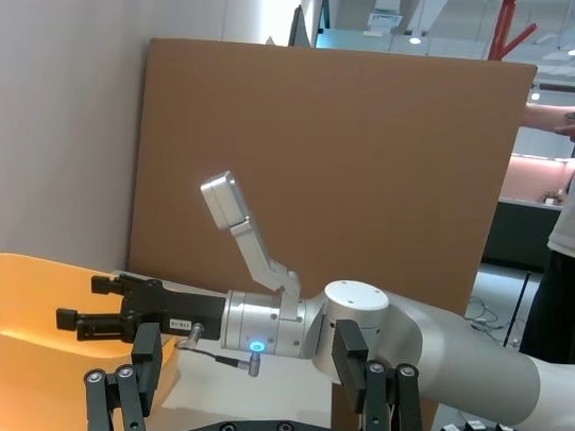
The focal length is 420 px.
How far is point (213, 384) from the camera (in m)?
0.55
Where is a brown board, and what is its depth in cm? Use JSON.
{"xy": [368, 158], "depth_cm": 78.2}
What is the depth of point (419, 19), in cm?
371.2
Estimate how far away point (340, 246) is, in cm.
83.1
